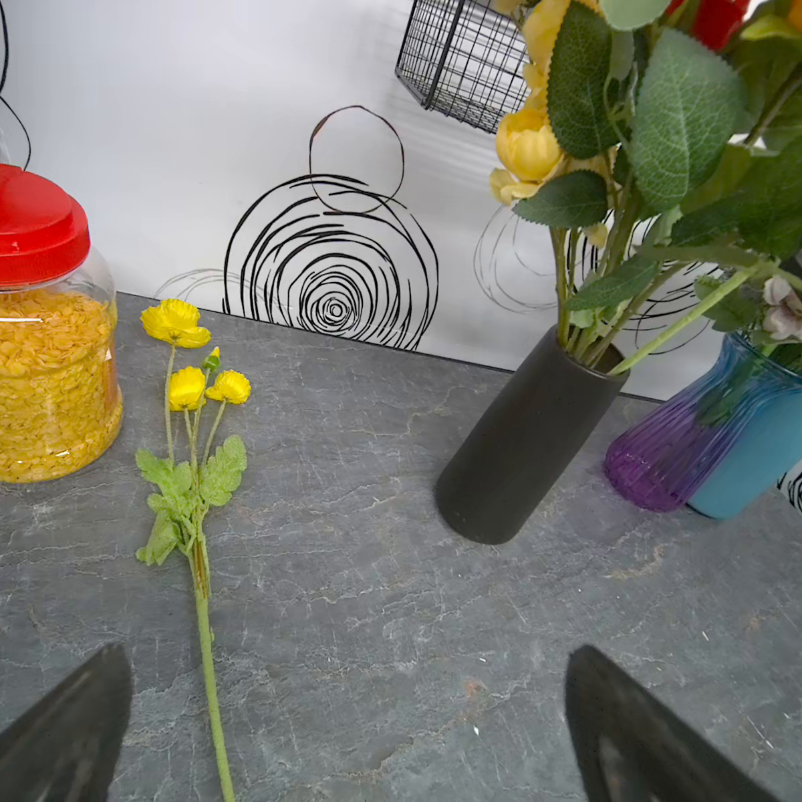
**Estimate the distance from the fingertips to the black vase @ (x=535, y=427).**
Approx. 32.7 cm

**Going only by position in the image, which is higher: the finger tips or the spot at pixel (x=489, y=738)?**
The finger tips

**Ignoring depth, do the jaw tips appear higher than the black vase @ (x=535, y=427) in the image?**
No

